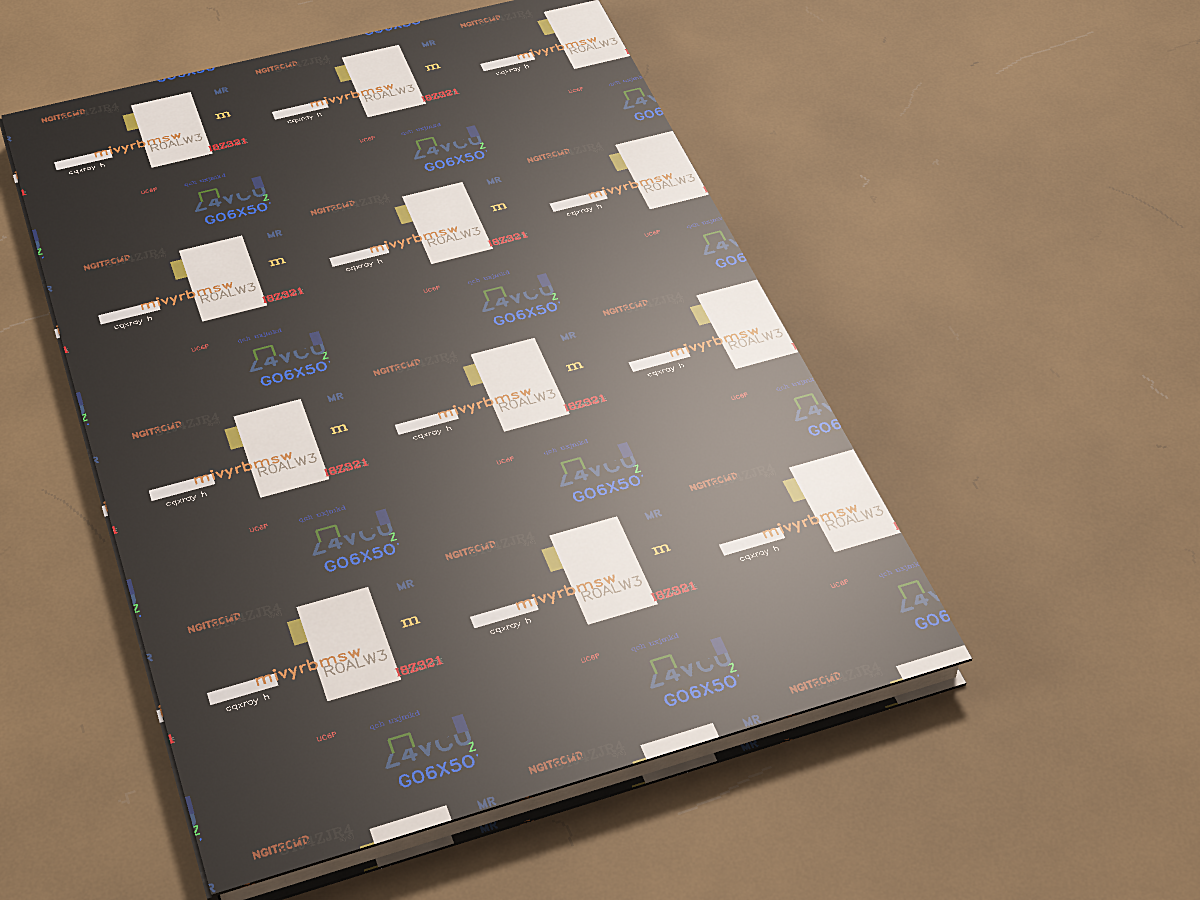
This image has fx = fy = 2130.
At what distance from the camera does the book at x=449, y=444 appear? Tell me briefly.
Estimated at 48.0 centimeters.

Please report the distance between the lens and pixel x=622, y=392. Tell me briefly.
About 49.0 centimeters from the camera.

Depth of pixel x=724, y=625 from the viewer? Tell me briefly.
The camera is 44.8 centimeters from pixel x=724, y=625.

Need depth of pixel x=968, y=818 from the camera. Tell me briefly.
Somewhere near 43.0 centimeters.

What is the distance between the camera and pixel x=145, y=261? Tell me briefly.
51.7 centimeters, roughly.

